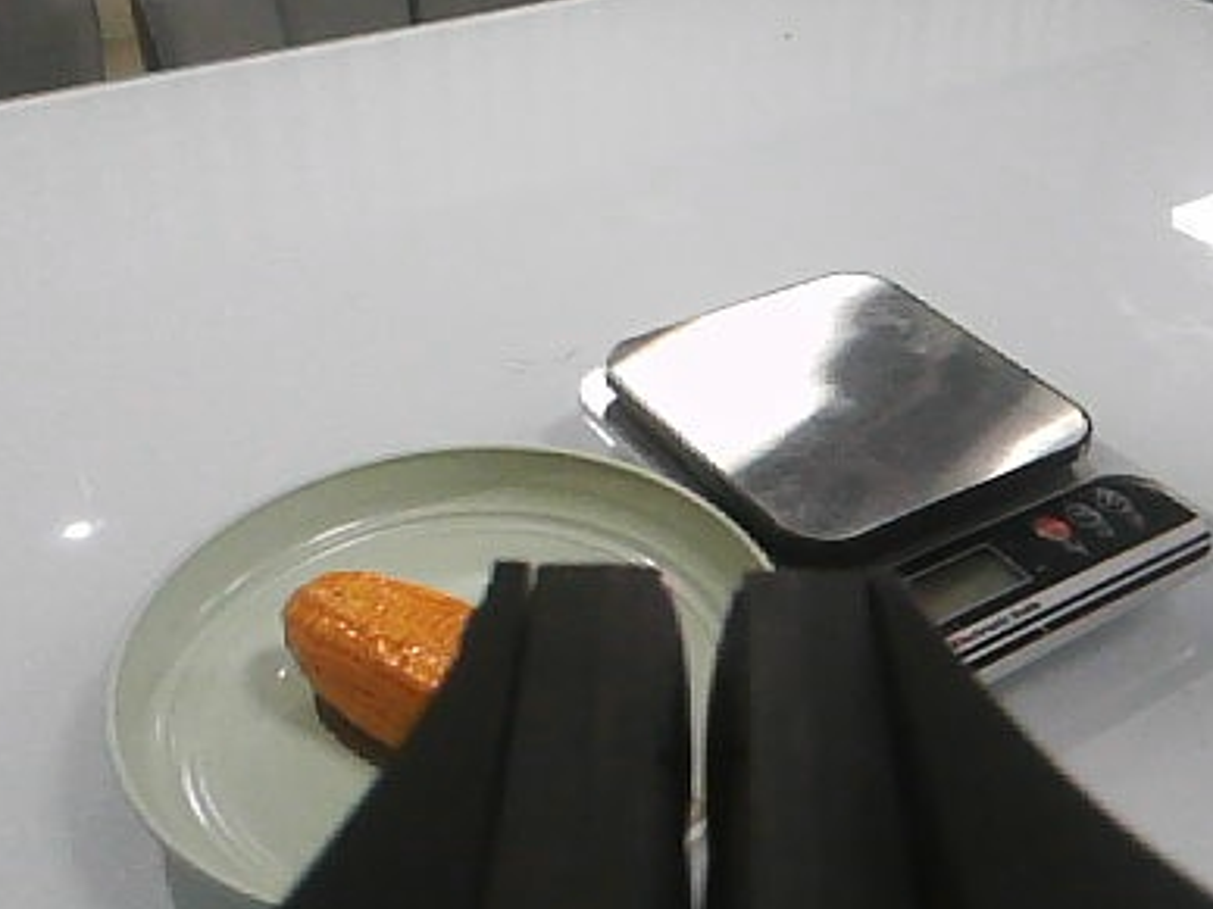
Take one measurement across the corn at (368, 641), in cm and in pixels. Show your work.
Actual size ≈ 4.8 cm
Edges: (338, 733), (390, 576)
Size in pixels = sqrt((390 - 338)^2 + (733 - 576)^2) = 165 px
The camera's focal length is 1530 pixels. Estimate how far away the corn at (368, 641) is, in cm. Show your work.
Depth = focal length * actual size / size in pixels = 1530 * 4.8 / 165 = 44.5 cm
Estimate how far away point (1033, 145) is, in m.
0.842
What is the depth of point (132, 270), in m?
0.697
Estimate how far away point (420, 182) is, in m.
0.783
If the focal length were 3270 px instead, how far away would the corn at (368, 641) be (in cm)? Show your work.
Depth = focal length * actual size / size in pixels = 3270 * 4.8 / 165 = 95.1 cm
